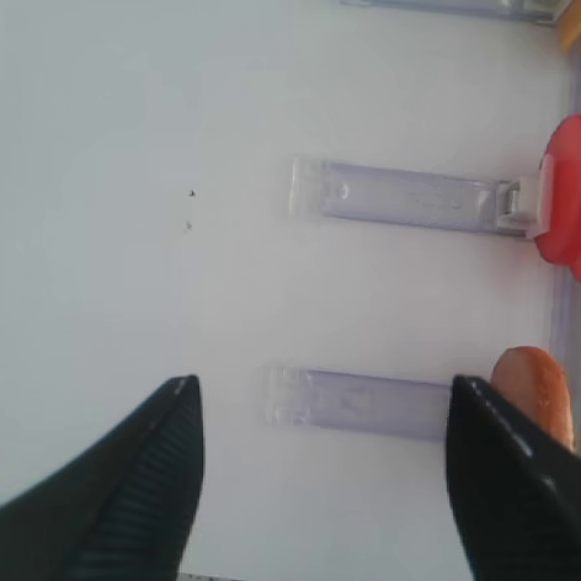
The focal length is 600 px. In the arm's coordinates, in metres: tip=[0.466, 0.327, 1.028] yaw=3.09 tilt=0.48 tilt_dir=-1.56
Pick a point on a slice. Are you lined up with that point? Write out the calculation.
Slice: pixel (529, 379)
Spot straight below the gripper: (333, 350)
Error right in the picture ~ 0.095 m
Error up in the picture ~ -0.010 m
Picture right, in the arm's axes = (cos(yaw), sin(yaw)) = (cos(3.09), sin(3.09)) = (-0.999, 0.052)
Picture up, in the arm's axes = (-sin(yaw), cos(yaw)) = (-0.052, -0.999)
Move = error right * picture right + error up * picture up = 0.095 * (-0.999, 0.052) + (-0.010) * (-0.052, -0.999) = (-0.094, 0.015) m
Goal = tip + move = (0.466, 0.327) + (-0.094, 0.015) = (0.372, 0.342) m
Distance to move = sqrt((-0.094)**2 + 0.015**2) = 0.095 m
Lined up (within 0.02 m)? 0.095 >= 0.02, so no
